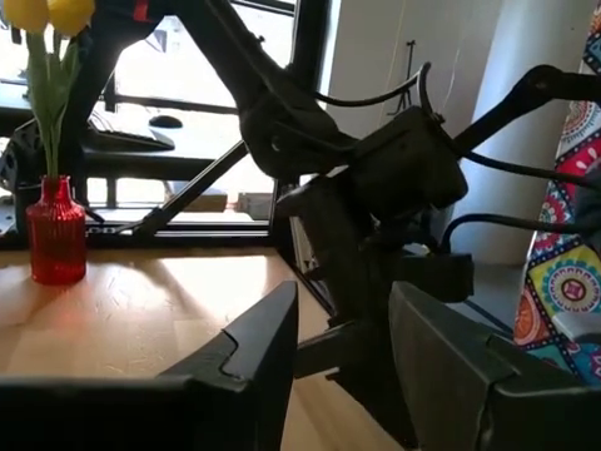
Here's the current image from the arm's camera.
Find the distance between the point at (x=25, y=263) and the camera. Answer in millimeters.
Roughly 521 millimeters from the viewpoint.
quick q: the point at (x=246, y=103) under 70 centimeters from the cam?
Yes.
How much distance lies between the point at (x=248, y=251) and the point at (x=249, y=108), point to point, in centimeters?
Straight line: 37.0 centimeters.
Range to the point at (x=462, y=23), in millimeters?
Somewhere near 3011 millimeters.
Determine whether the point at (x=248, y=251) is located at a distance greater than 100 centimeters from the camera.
No.
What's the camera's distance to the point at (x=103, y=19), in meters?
Close to 0.392 meters.
